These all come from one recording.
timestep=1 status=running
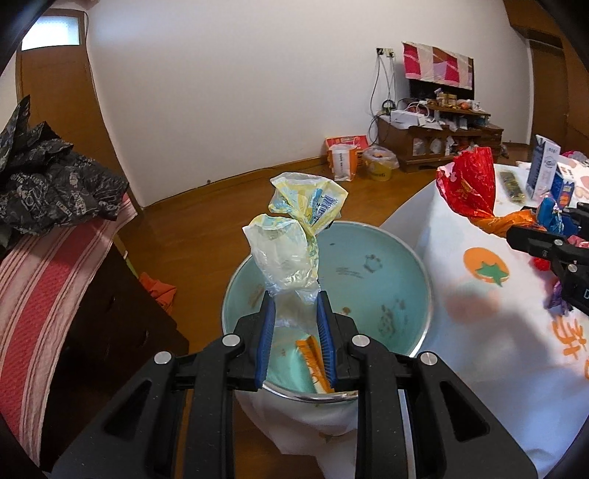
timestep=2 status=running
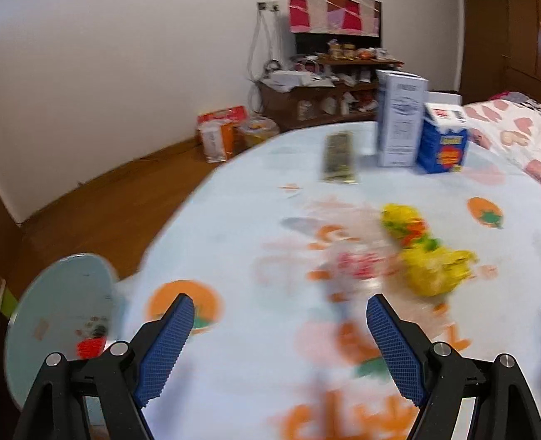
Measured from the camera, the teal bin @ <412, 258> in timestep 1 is 0.2 meters away.
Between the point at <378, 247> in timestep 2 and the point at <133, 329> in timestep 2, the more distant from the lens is the point at <378, 247> in timestep 2.
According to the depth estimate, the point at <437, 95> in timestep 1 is 1.4 meters from the camera.
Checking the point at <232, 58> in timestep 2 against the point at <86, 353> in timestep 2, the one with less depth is the point at <86, 353> in timestep 2.
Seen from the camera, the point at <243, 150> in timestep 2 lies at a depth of 1.7 meters.
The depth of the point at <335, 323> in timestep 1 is 0.1 meters.
